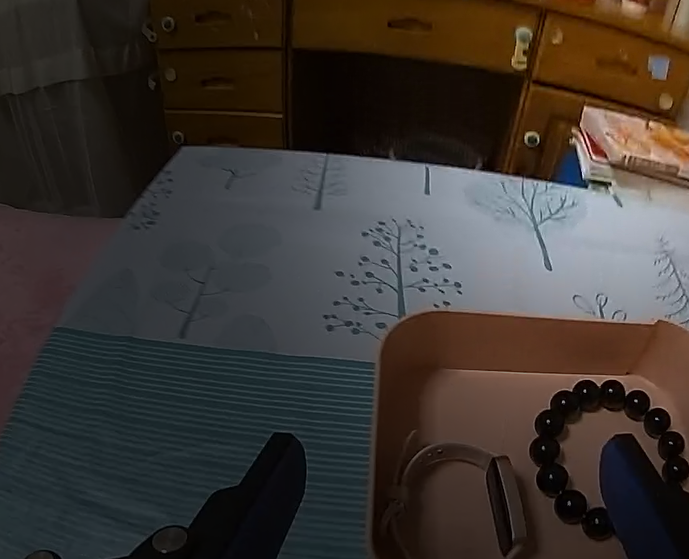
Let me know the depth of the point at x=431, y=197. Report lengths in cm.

37.6 centimetres

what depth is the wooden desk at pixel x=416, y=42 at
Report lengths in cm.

90.0 centimetres

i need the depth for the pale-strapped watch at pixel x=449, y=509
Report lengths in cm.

20.1 centimetres

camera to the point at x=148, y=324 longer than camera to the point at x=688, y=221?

No

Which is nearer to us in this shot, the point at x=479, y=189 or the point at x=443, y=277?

The point at x=443, y=277

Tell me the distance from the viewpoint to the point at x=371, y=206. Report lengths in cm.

36.7 centimetres

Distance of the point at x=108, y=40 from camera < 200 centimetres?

Yes

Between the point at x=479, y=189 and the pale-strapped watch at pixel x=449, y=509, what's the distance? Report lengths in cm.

26.4 centimetres

